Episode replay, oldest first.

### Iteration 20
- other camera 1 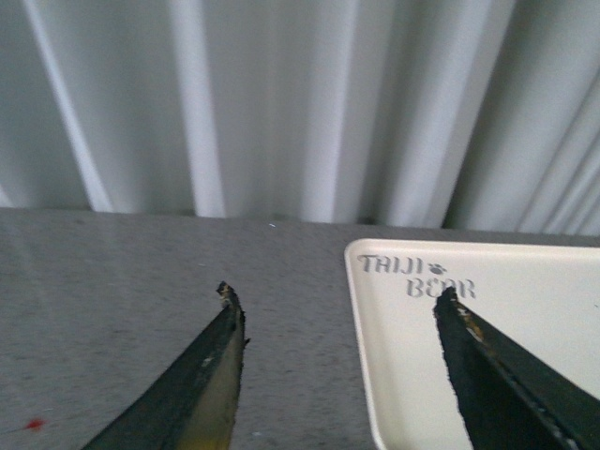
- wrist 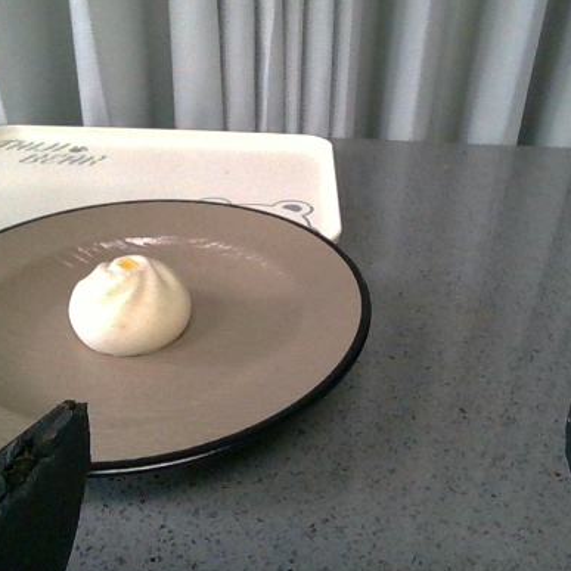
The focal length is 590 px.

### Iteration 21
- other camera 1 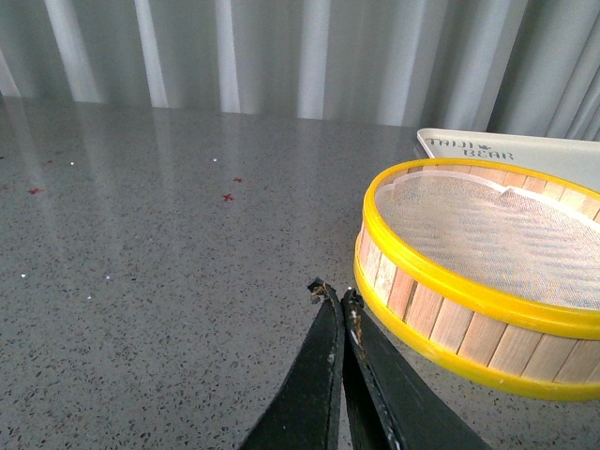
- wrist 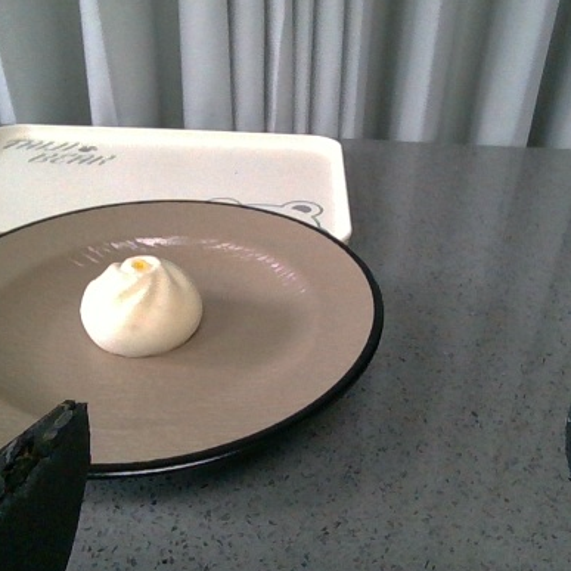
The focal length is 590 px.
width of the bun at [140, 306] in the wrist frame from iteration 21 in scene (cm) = 5.6
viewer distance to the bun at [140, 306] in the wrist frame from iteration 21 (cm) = 26.8
